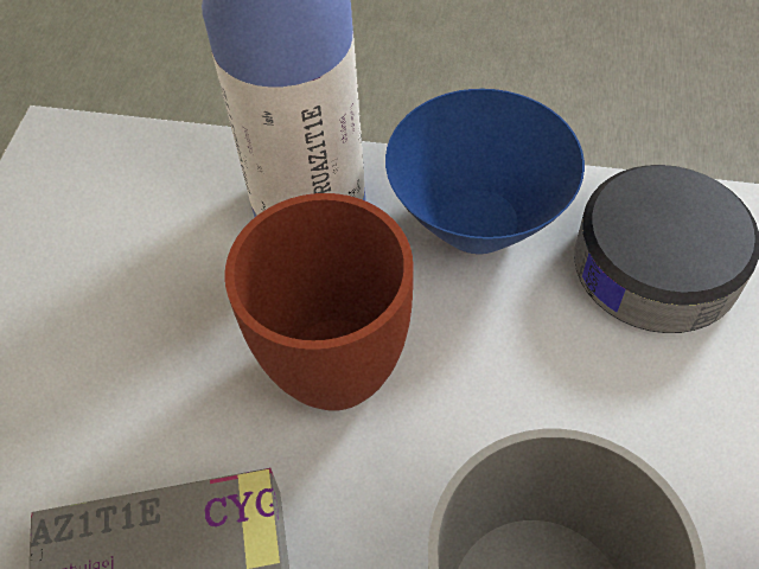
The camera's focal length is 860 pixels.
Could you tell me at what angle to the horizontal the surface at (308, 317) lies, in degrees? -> 70
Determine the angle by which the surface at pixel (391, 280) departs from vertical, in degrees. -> 5
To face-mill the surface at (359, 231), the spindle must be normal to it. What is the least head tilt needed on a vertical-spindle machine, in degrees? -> 88
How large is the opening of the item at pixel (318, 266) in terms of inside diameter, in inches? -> 2.7
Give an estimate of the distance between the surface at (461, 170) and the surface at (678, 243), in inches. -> 4.8
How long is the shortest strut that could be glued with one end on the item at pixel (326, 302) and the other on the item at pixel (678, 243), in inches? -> 3.8
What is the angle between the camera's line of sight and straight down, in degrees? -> 33
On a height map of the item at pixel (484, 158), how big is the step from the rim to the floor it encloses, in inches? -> 1.9
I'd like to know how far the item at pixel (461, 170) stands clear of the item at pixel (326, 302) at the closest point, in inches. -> 1.1
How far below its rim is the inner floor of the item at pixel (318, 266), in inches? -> 3.2
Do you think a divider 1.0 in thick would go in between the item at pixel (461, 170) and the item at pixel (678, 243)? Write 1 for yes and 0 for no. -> 0
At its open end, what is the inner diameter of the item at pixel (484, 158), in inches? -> 3.8
